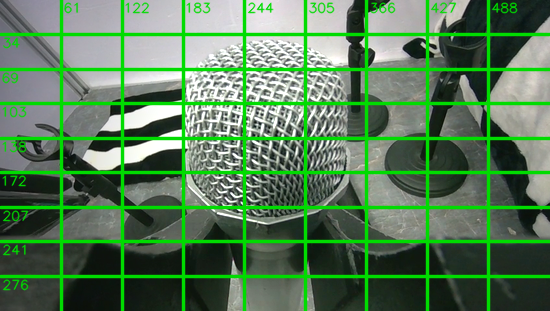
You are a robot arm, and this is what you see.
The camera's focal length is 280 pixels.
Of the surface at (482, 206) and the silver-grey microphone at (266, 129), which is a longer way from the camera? I think the surface at (482, 206).
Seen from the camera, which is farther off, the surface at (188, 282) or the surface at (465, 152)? The surface at (465, 152) lies farther out.
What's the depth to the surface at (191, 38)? Estimated at 67.8 cm.
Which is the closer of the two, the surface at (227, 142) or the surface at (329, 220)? The surface at (227, 142) is in front.
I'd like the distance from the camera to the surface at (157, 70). Roughly 77.6 cm from the viewpoint.
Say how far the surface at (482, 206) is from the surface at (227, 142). Just about 42.2 cm.
